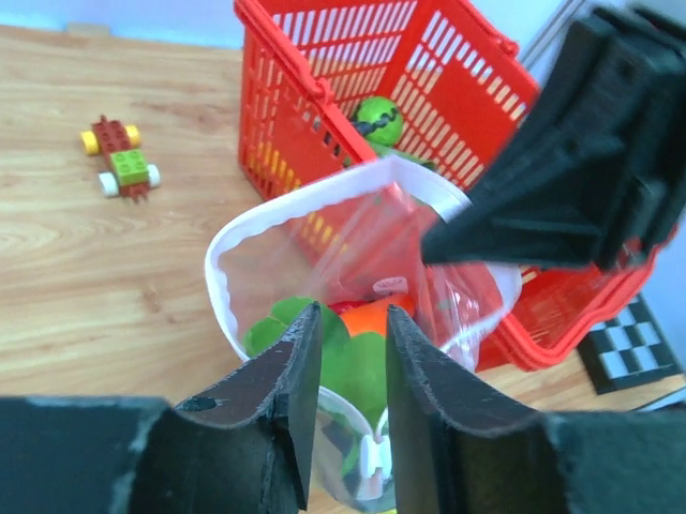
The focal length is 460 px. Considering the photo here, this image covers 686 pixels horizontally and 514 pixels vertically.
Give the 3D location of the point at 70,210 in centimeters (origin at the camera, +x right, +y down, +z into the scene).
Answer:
(-30.1, -5.2, 51.9)

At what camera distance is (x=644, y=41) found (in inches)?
6.34

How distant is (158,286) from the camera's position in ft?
1.677

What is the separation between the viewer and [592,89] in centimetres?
17.0

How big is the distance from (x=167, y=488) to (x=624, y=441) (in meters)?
0.034

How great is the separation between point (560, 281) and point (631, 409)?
0.845 ft

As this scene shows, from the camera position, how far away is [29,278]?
1.542ft

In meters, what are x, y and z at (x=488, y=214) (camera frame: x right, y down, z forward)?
(0.063, -0.018, 0.200)

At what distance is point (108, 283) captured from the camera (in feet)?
1.623

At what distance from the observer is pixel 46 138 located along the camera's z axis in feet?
1.816

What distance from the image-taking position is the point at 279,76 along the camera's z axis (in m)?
0.443

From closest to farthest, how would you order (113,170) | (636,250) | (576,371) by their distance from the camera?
(636,250)
(113,170)
(576,371)

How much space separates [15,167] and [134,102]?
0.171 metres

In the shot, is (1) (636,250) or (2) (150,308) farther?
(2) (150,308)

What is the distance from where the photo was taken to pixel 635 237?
192 millimetres

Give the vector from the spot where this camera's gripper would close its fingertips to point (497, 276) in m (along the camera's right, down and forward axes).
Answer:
(0.073, -0.009, 0.076)

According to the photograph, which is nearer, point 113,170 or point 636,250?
point 636,250

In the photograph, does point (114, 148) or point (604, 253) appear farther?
point (114, 148)

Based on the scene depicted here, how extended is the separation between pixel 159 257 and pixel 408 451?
1.621ft

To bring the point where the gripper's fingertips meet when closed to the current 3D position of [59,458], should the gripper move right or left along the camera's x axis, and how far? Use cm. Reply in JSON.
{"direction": "left", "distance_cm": 2.3}

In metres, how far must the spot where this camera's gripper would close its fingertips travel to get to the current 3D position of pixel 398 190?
0.094

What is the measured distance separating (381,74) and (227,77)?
0.233 metres

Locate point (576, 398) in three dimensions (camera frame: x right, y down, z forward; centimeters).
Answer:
(32.9, 20.1, 63.7)

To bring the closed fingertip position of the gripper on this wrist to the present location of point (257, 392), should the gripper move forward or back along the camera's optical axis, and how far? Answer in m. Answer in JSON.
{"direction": "back", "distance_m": 0.068}

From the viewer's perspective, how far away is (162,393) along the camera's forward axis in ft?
1.508

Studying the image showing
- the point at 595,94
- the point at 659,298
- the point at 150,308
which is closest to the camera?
the point at 595,94

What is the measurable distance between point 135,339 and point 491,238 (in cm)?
39.6
